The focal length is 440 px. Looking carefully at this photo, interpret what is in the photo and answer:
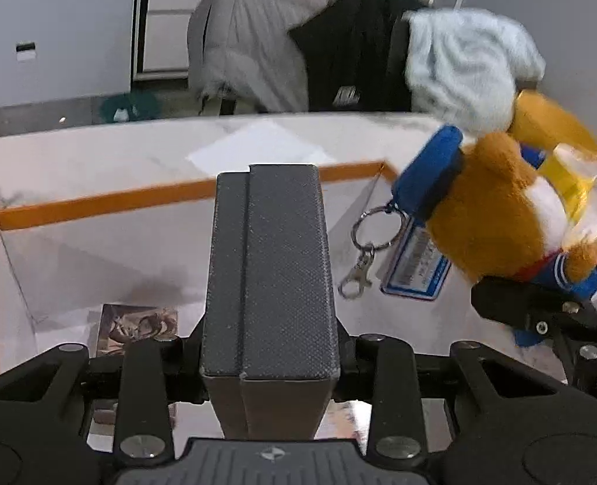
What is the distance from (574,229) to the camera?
0.490 m

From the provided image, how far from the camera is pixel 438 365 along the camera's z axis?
0.312 feet

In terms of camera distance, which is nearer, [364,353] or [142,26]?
[364,353]

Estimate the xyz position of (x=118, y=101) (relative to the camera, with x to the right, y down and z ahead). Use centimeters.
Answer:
(-78.2, -61.2, 171.2)

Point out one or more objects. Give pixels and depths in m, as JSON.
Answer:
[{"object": "orange box", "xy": [178, 193], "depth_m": 0.274}]

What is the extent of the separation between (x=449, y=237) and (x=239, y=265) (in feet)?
0.321

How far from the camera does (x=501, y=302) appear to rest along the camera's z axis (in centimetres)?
15.8

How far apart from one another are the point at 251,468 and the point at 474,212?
0.132m

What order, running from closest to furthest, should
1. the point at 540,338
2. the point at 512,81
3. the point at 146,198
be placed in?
the point at 540,338
the point at 146,198
the point at 512,81

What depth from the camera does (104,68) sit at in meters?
1.645

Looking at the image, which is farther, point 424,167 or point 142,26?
point 142,26

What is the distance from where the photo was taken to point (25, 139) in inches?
17.08

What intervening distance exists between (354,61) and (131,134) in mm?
531

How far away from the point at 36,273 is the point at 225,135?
32.1 centimetres

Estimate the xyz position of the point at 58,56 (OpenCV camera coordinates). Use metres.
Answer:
(-0.993, -0.764, 1.490)

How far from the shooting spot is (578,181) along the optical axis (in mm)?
508

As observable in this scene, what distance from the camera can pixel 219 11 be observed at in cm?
84.1

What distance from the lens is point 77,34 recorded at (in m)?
1.465
